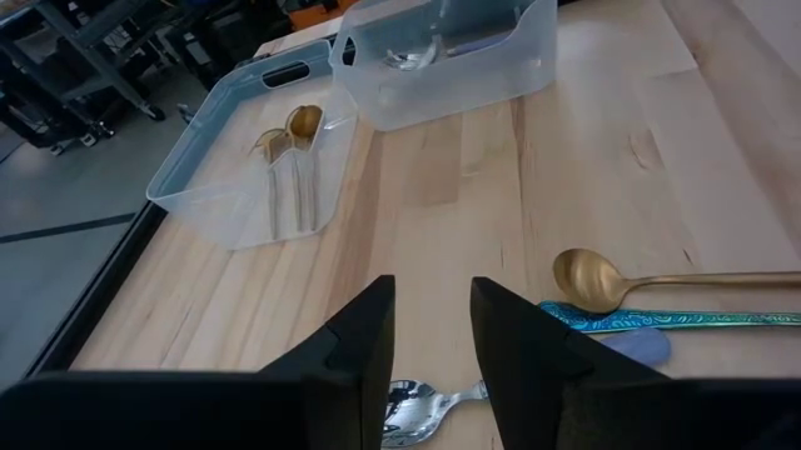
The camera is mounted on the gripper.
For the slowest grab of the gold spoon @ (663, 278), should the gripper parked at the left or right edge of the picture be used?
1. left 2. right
1. left
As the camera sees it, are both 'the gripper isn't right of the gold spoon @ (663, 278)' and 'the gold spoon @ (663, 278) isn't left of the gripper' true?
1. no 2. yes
2. yes
